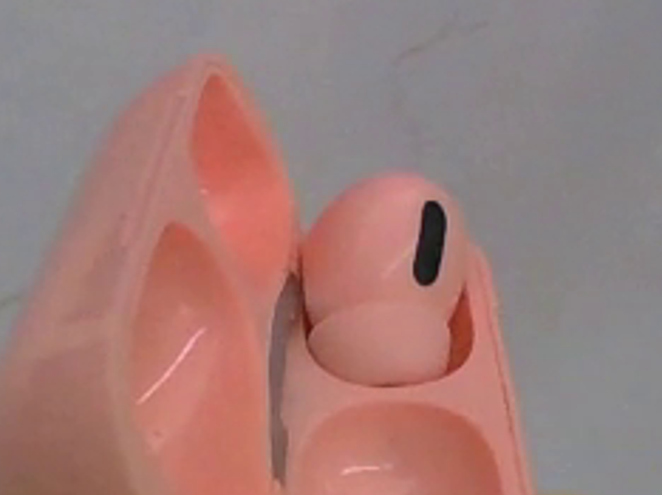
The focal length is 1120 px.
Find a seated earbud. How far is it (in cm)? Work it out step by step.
Location: (383, 261)
Edge pixels: (304, 280), (462, 280)
Apparent size = 462 − 304 = 158 px
Actual size ≈ 1.4 cm
Distance from the camera = focal length × actual size / apparent size = 1120 × 1.4 / 158 = 9.9 cm
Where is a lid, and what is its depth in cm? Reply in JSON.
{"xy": [125, 411], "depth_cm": 6.4}
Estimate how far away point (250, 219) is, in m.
0.104
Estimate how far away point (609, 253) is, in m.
0.400
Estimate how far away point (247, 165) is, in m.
0.105
